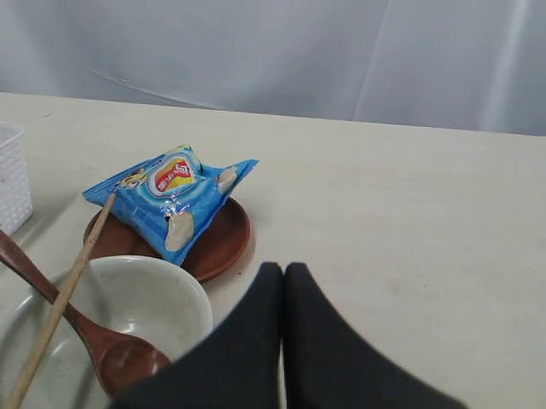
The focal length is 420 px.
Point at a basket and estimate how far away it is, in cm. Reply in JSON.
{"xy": [15, 204], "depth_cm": 40.2}
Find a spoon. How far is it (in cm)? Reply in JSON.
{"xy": [124, 358], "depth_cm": 26.8}
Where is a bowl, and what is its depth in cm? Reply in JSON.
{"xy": [139, 296], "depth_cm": 31.4}
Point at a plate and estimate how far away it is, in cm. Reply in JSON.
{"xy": [223, 243], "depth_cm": 39.9}
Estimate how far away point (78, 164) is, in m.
0.521
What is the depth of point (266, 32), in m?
0.847
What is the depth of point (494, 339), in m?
0.339
